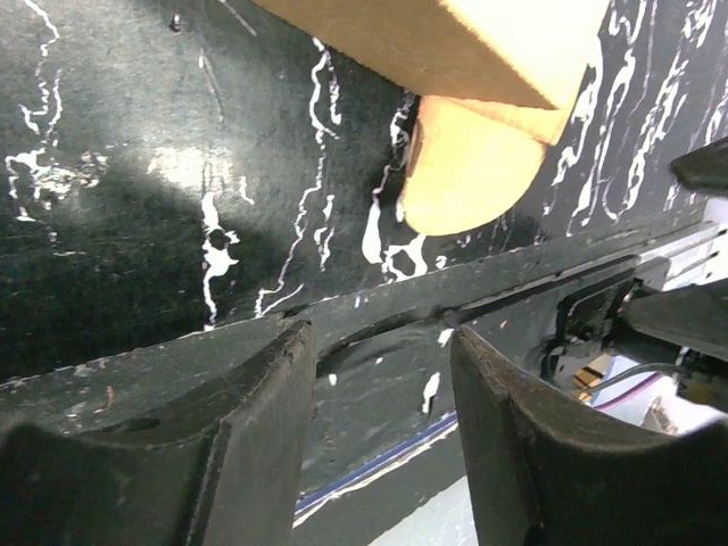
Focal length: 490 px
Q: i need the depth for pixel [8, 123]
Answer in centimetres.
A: 11.0 cm
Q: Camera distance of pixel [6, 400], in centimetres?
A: 13.2 cm
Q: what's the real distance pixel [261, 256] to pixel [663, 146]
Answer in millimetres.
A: 347 mm
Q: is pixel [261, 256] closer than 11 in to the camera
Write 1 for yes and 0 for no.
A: 1
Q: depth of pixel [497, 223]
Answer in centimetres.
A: 24.9 cm
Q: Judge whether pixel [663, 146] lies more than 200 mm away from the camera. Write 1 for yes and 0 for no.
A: 1
